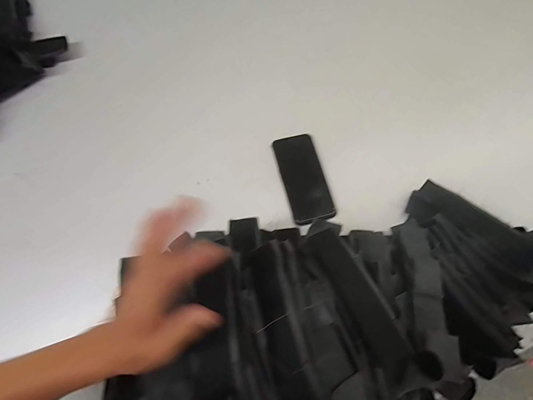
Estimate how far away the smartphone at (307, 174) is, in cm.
50.0
